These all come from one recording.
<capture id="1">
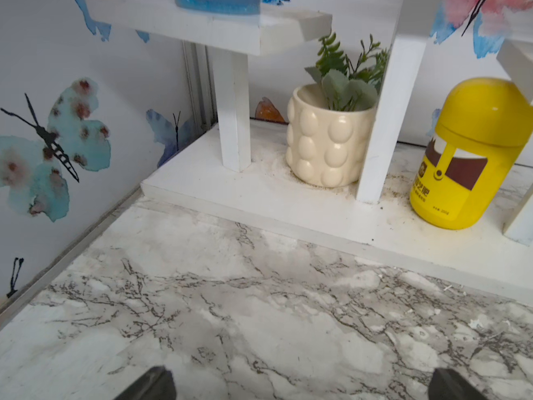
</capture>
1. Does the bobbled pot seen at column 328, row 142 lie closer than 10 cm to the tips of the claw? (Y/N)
N
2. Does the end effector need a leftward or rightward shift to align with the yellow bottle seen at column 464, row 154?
The answer is right.
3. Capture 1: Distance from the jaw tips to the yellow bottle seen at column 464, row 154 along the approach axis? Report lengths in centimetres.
16.9 cm ahead.
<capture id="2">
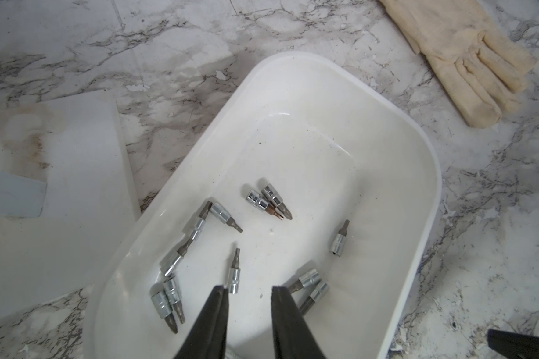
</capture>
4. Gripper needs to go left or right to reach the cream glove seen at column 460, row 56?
Going by the photo, right.
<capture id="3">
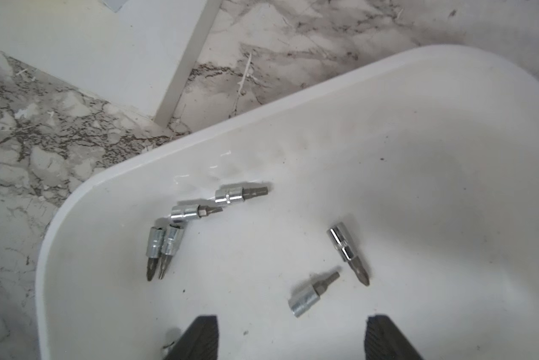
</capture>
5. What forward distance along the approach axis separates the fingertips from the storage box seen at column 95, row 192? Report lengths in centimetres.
Looks like 6.1 cm.
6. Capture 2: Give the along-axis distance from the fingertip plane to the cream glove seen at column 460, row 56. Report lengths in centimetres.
23.0 cm along the approach axis.
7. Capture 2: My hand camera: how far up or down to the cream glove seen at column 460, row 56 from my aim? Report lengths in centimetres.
10.2 cm up in the tool frame.
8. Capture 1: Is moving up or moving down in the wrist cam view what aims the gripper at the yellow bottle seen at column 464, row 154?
Up, as the camera sees it.
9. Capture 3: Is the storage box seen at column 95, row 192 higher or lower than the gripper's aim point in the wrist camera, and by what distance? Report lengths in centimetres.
Should be 1.5 cm up.
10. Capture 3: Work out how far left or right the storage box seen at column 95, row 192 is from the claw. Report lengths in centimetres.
9.6 cm left, roughly.
